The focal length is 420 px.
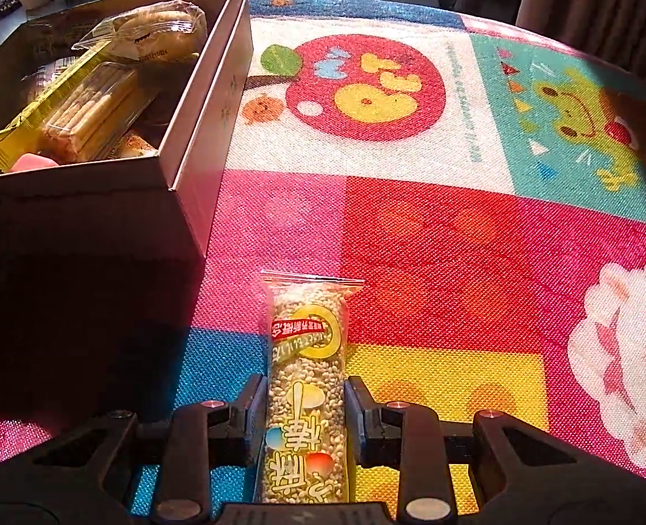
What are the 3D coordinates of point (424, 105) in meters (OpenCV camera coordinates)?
(0.071, -0.108, 0.275)

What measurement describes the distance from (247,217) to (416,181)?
96 millimetres

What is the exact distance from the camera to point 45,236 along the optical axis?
18.5cm

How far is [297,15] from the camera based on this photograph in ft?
1.109

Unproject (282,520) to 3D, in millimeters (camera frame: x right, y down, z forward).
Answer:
(-5, 37, 53)

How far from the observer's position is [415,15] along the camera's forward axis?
34.4cm

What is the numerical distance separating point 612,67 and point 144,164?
0.432m

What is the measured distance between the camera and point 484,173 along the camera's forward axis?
0.243 meters

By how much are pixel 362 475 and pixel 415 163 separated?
173 mm

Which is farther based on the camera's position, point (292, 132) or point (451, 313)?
point (292, 132)

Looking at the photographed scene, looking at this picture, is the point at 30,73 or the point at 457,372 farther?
the point at 30,73

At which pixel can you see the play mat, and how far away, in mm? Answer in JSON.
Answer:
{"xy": [440, 242], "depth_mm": 216}

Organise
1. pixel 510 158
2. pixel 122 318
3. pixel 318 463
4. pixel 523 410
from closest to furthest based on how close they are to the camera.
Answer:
pixel 318 463, pixel 523 410, pixel 122 318, pixel 510 158

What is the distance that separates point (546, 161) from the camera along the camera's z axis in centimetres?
25.2

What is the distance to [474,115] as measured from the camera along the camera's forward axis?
27.3 cm

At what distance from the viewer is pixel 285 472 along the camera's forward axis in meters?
0.116

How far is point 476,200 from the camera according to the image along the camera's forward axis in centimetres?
23.1

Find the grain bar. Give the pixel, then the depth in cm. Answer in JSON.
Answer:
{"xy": [307, 401], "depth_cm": 13.0}

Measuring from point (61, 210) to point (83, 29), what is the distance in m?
0.192
